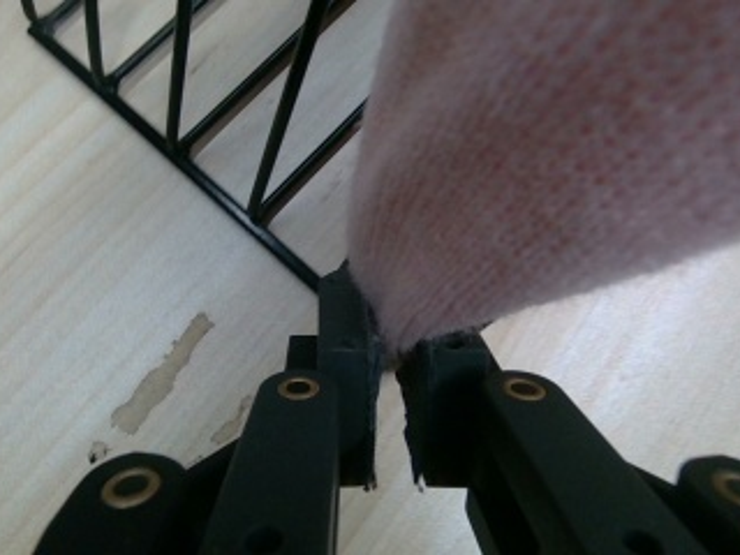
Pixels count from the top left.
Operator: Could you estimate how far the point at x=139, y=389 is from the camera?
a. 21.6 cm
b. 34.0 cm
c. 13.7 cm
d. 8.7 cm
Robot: c
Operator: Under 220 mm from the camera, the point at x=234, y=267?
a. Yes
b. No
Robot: a
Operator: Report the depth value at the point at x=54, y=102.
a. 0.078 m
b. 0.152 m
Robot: b
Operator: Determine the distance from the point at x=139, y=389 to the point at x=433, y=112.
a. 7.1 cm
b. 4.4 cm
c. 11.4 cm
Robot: c
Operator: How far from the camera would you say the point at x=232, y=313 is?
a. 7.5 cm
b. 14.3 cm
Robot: b
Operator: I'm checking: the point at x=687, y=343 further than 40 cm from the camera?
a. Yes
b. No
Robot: b
